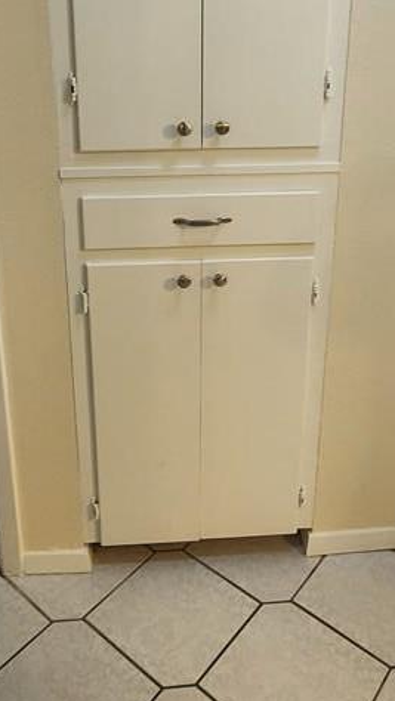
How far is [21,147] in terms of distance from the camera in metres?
1.27

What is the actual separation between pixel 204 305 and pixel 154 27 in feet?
2.04

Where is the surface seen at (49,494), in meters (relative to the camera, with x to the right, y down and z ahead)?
(-0.37, 0.34, 1.70)

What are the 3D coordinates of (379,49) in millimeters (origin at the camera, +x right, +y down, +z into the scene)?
(384, -632, 1238)

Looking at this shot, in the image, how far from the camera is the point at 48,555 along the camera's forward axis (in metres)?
1.80

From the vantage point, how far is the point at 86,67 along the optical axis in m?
1.18

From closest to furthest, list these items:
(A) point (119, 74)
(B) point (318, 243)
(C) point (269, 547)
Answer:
(A) point (119, 74)
(B) point (318, 243)
(C) point (269, 547)

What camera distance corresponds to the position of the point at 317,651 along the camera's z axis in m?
1.64

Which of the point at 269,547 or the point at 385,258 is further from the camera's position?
the point at 269,547

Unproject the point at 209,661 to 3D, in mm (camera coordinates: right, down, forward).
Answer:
(24, 667, 1614)

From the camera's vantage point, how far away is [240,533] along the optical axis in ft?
5.94

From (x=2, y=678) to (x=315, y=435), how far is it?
887mm

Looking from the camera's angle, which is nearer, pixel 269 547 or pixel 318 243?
pixel 318 243

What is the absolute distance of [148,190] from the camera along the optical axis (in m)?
1.33

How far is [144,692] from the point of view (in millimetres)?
1552

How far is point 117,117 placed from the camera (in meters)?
1.23

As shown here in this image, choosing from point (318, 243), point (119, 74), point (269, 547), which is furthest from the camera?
point (269, 547)

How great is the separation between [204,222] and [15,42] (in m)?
0.54

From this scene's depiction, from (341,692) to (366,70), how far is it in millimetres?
1333

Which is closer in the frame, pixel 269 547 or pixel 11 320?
pixel 11 320

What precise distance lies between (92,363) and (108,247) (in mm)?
288

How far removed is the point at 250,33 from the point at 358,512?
4.18 feet

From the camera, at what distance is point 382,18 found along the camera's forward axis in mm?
1206
